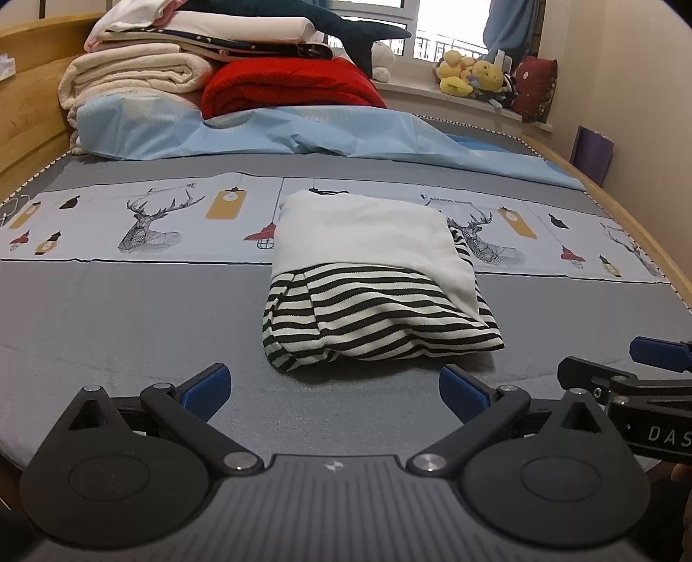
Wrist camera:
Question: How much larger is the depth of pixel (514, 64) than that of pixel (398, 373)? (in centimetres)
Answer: 103.4

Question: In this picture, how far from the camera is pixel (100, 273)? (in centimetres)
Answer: 41.0

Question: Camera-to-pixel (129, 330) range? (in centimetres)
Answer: 34.2

